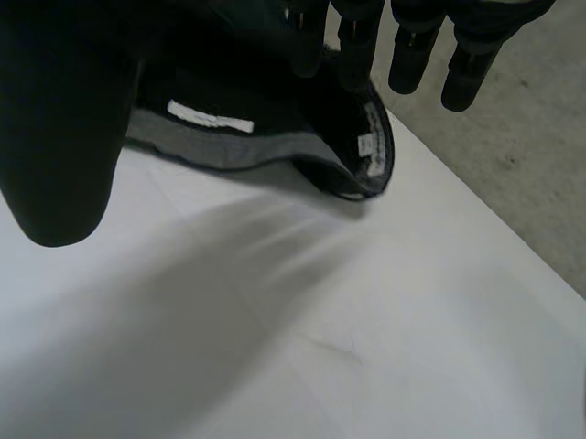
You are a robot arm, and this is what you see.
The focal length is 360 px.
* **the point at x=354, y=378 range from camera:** 24.0 cm
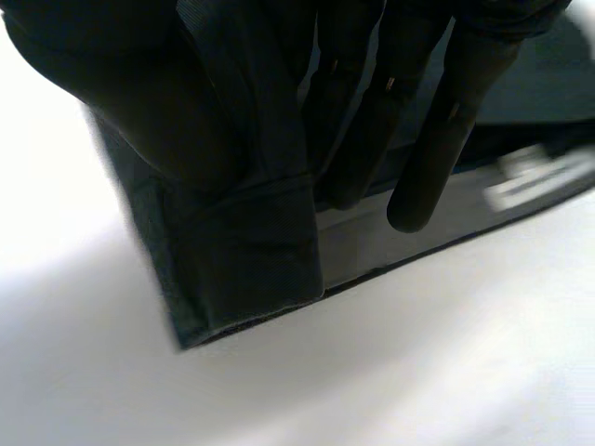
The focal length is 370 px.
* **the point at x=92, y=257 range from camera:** 24.0 cm
